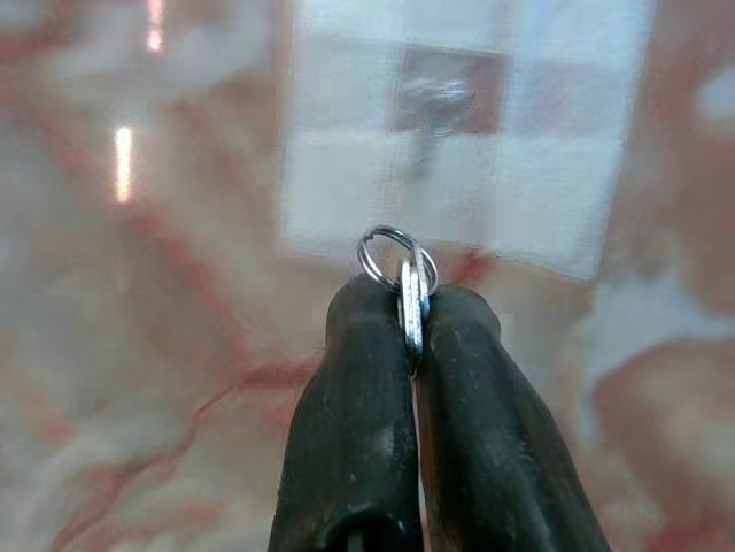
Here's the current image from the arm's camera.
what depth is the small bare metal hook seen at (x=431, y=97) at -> ~0.156m
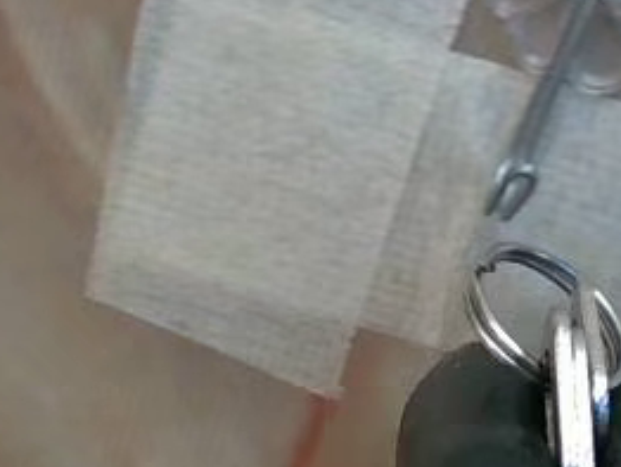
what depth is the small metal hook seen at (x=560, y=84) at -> ~0.098m
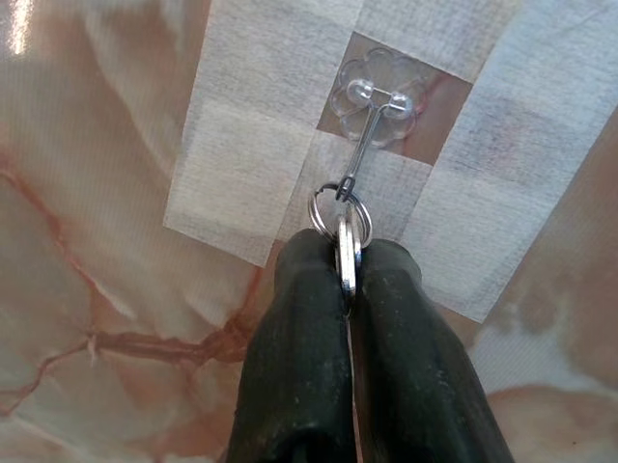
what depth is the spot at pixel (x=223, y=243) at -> ~0.115m
